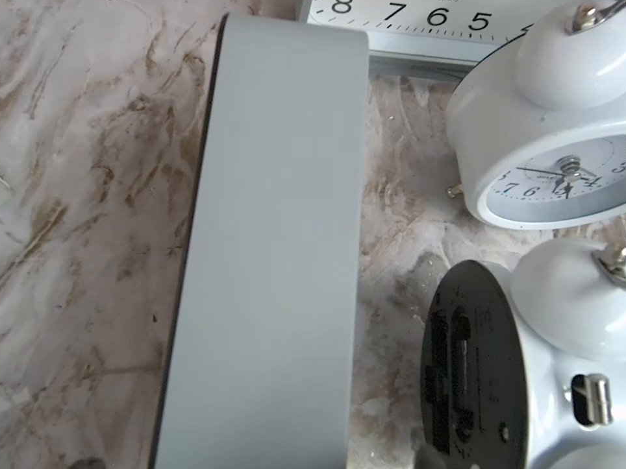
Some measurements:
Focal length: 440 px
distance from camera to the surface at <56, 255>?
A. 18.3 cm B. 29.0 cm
A. 18.3 cm
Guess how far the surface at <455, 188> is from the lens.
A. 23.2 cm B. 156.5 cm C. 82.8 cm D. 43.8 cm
A. 23.2 cm
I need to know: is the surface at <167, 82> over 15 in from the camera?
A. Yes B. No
B. No
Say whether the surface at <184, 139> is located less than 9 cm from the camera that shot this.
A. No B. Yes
A. No
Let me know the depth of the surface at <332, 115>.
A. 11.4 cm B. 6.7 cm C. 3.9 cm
A. 11.4 cm
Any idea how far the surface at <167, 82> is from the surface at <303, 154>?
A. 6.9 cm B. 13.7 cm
B. 13.7 cm
